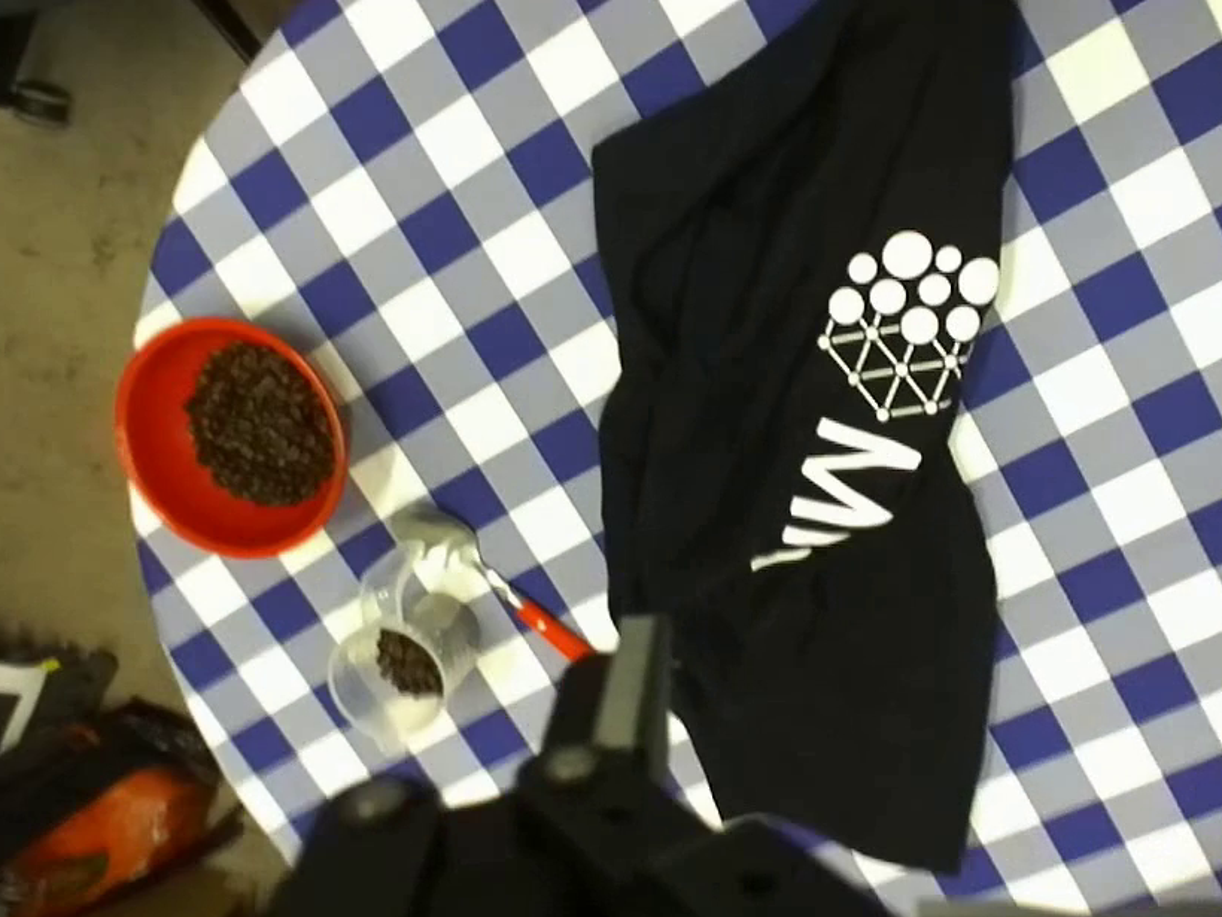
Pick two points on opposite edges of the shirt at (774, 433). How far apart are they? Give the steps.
Physical size: about 22.8 cm
Edge pixels: (601, 431), (949, 437)
Size in pixels = sqrt((949 - 601)^2 + (437 - 431)^2) = 348 px
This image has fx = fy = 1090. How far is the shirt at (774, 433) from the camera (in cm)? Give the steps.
Depth = focal length * physical size / size in pixels = 1090 * 22.8 / 348 = 71.4 cm
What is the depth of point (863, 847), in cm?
78.8
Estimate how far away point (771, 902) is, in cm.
8.9
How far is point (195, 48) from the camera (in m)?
1.49
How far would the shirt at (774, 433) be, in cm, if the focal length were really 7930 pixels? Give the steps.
Depth = focal length * physical size / size in pixels = 7930 * 22.8 / 348 = 519.6 cm
